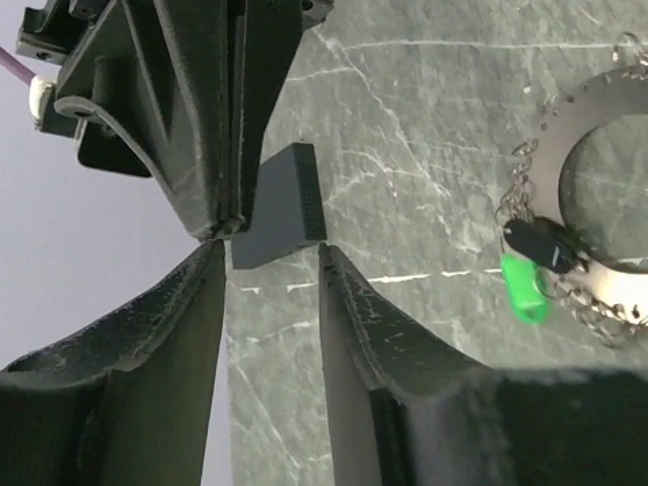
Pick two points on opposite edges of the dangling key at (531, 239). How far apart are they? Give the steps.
Physical span ≈ 5.2 cm
Endpoints: (505, 224), (575, 264)
Span in the image = √((575 - 505)² + (264 - 224)²) = 81 px
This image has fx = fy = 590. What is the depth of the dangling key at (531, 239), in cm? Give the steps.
Depth = focal length × physical span / span in the image = 590 × 5.2 / 81 = 37.9 cm
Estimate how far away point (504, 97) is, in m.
0.401
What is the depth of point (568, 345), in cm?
35.3
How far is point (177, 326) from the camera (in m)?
0.090
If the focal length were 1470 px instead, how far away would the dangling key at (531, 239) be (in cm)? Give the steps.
Depth = focal length × physical span / span in the image = 1470 × 5.2 / 81 = 94.4 cm
